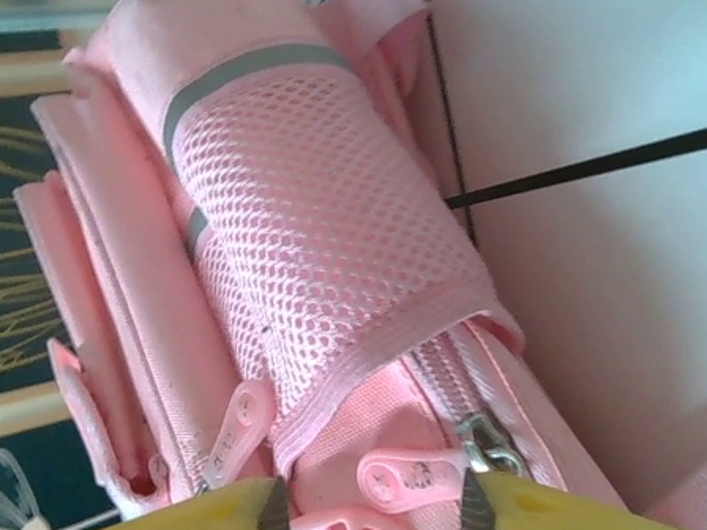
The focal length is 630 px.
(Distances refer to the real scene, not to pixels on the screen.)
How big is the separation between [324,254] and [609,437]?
9.0 centimetres

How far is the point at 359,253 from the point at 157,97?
0.08 m

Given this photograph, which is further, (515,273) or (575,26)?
(515,273)

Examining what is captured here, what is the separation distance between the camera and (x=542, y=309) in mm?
177

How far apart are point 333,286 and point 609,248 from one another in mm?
67

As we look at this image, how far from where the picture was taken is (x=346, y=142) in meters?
0.16

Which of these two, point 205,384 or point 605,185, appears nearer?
point 605,185

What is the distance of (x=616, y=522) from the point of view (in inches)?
2.76

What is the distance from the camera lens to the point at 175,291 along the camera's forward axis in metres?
0.19

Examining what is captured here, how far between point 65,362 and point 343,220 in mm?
130

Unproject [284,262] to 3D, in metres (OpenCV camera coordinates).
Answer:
(-0.016, 0.000, 0.144)

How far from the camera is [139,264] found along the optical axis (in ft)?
0.63

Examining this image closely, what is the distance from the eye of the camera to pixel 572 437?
13.3 cm

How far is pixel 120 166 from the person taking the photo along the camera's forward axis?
0.682 feet

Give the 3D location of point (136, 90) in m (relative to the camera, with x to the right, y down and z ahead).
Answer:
(-0.066, -0.053, 0.191)

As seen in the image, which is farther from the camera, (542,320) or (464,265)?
(542,320)

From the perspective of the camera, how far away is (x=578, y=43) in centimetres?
14.5

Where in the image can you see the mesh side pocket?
(314, 221)
